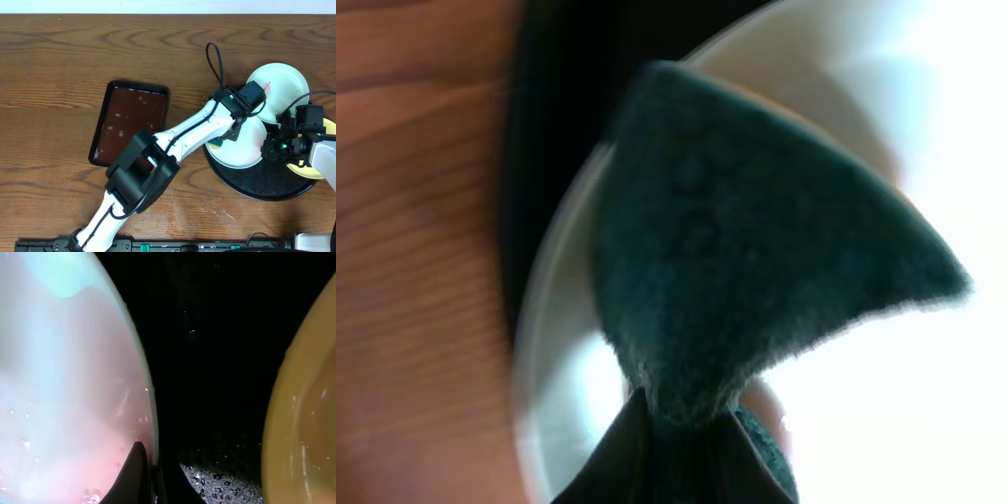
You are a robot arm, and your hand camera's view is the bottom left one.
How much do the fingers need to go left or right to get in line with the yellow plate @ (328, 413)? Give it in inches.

right by 2.3 inches

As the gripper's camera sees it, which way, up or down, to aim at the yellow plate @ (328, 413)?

up

